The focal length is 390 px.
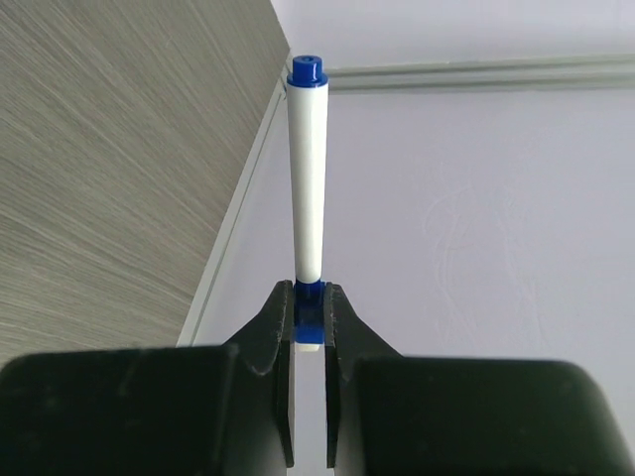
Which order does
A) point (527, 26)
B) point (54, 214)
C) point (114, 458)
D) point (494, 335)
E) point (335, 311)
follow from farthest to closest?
point (527, 26), point (494, 335), point (54, 214), point (335, 311), point (114, 458)

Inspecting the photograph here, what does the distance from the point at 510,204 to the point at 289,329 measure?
18.32 inches

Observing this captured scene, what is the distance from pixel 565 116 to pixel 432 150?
17.6cm

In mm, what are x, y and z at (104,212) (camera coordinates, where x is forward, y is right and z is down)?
(322, -179, -21)

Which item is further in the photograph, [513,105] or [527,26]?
[513,105]

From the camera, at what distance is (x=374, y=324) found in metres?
0.47

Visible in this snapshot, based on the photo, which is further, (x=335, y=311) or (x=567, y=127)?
(x=567, y=127)

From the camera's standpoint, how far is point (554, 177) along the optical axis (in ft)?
1.58

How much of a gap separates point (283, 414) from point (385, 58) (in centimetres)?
61.5

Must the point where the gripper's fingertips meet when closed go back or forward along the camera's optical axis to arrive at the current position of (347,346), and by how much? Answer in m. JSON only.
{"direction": "back", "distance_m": 0.068}

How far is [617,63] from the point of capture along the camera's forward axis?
502 millimetres

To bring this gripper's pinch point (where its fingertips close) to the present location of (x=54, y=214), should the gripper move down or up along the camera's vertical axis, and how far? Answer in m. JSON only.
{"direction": "up", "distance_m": 0.035}

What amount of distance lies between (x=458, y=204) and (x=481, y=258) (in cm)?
7.8

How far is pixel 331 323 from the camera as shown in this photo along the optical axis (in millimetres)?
96

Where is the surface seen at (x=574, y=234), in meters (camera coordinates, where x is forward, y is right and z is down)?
(0.447, 0.297, -0.004)

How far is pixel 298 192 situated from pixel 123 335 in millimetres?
312

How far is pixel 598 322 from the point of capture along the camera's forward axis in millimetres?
404

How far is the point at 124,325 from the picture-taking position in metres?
0.35

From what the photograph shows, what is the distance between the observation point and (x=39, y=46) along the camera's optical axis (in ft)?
0.85

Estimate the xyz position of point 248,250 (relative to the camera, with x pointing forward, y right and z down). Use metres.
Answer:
(0.564, -0.102, 0.018)

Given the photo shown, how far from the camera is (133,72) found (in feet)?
1.09

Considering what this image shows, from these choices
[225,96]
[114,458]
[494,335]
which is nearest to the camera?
[114,458]

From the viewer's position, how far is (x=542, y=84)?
1.761ft

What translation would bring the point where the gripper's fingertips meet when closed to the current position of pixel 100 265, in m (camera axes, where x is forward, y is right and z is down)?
(0.174, -0.180, 0.005)

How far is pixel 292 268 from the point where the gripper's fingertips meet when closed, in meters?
0.39

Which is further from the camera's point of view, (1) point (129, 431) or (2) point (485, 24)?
(2) point (485, 24)

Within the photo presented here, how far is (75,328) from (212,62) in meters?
0.30
